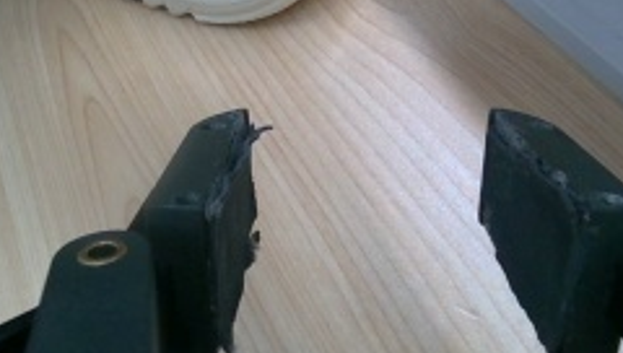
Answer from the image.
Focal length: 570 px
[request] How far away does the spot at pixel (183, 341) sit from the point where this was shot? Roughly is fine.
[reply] 77 millimeters
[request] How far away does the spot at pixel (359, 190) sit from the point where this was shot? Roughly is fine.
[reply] 199 millimeters
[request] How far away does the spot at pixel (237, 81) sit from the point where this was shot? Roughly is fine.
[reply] 233 millimeters
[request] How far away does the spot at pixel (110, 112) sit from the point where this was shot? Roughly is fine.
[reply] 242 millimeters
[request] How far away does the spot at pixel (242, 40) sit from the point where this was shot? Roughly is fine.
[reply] 241 millimeters
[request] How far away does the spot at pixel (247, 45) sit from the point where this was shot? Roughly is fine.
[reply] 239 millimeters
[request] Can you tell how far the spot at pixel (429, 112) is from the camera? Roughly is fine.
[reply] 205 millimeters
